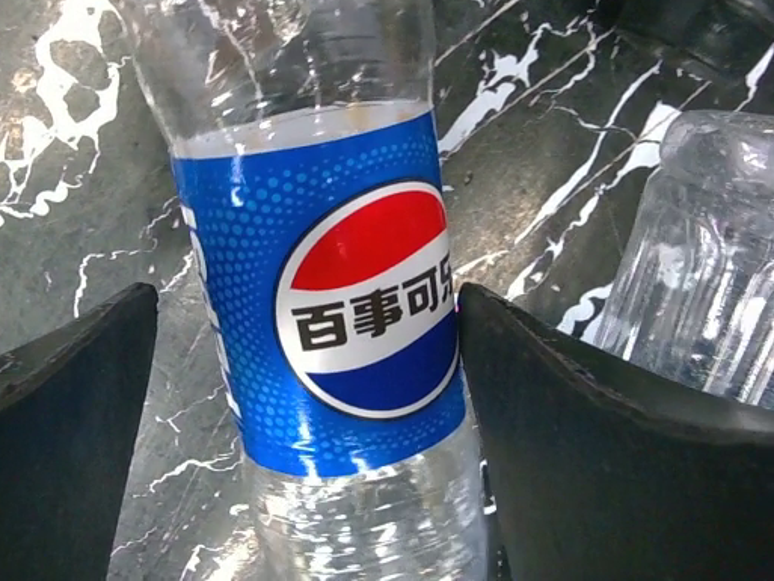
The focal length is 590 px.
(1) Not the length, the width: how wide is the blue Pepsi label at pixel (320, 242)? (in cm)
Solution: 4.9
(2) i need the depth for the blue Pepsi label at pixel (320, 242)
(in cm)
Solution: 10.8
